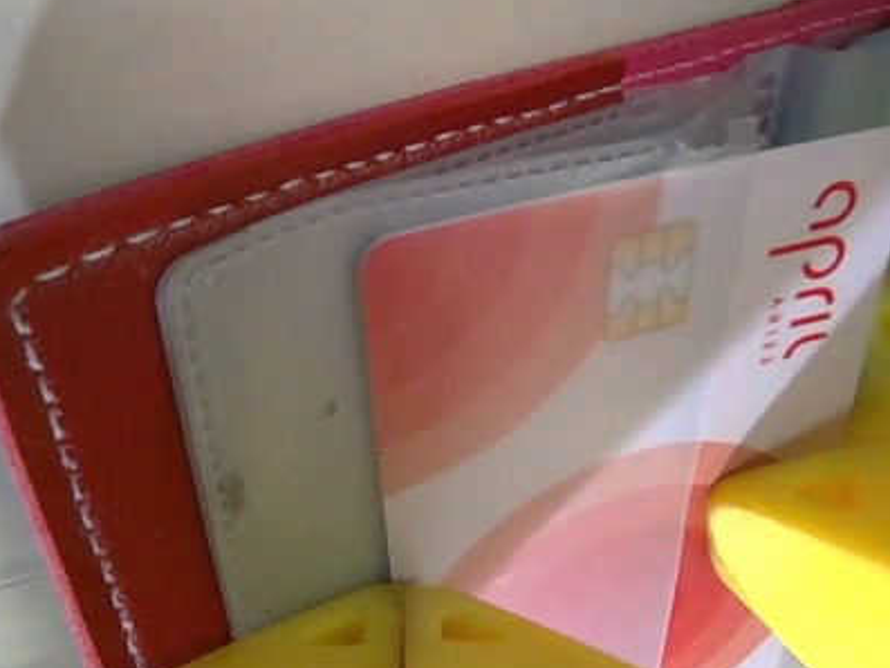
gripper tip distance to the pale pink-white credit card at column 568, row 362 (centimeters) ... 3
